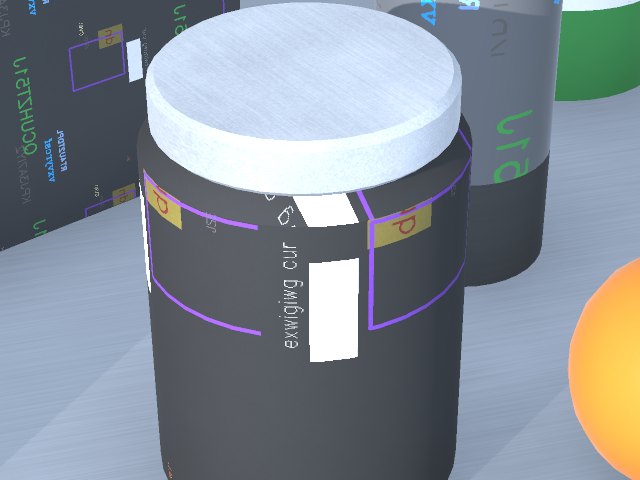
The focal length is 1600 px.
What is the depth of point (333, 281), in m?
0.381
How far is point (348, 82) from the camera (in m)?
0.389
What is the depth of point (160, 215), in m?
0.393
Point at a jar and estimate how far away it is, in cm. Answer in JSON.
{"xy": [305, 245], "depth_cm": 37.5}
